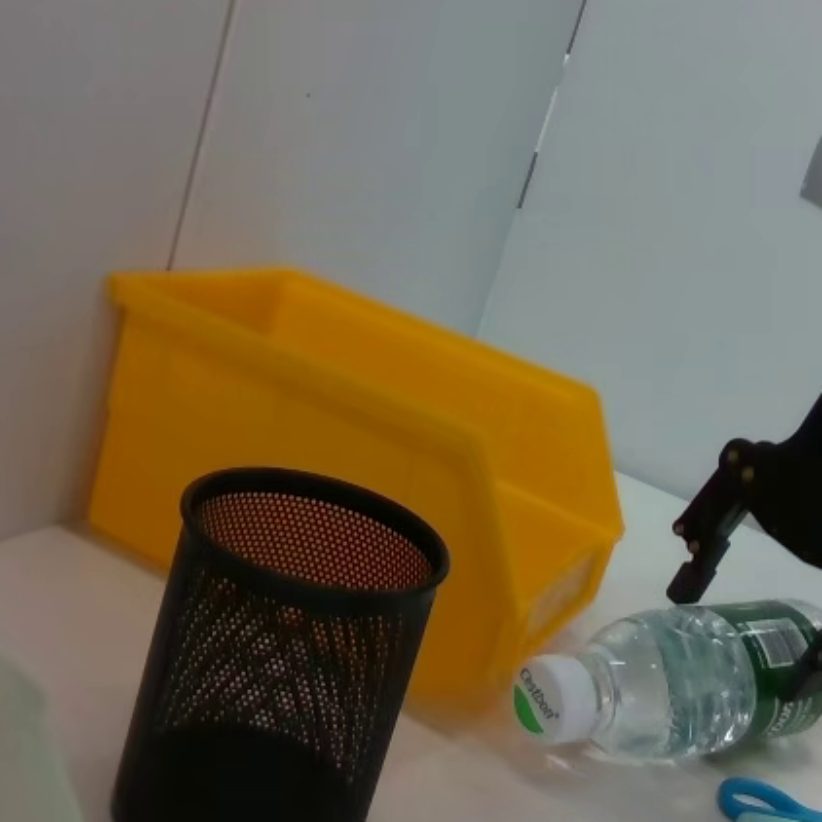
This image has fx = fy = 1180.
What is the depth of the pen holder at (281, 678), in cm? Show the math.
True size: about 7.7 cm
Edges: (152, 637), (404, 696)
Size in the image = sqrt((404 - 152)^2 + (696 - 637)^2) = 259 px
Distance = focal length * true size / size in the image = 1180 * 7.7 / 259 = 35.1 cm
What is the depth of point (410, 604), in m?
0.340
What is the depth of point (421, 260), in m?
0.787
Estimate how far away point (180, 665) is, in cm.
34.0
